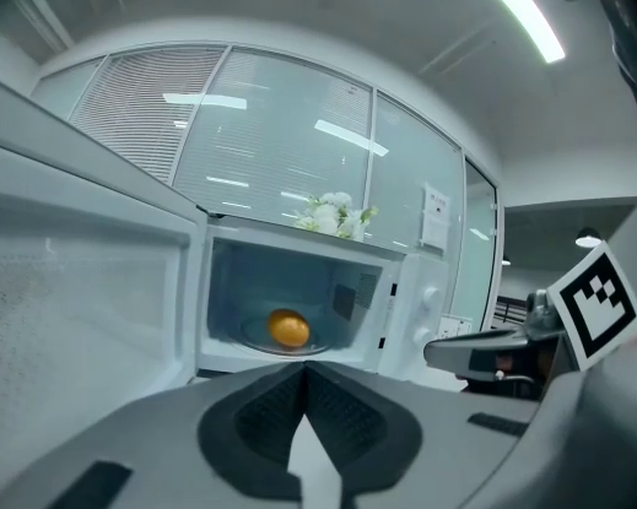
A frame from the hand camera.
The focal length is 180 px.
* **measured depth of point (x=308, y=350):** 0.31 m
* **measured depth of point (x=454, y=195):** 1.47 m
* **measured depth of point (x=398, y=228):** 1.22 m
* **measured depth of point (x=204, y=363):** 0.22 m
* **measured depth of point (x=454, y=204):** 1.47 m
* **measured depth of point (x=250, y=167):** 0.90 m
